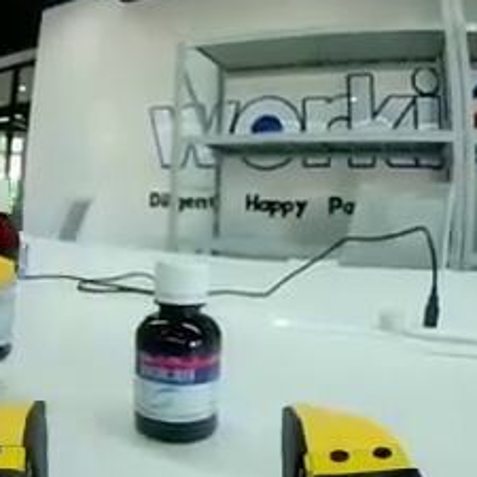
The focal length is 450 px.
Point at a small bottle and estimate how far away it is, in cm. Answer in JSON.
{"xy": [177, 344], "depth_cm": 21.9}
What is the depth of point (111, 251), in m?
1.192
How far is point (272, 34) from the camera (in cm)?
232.3
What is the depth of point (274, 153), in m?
2.733
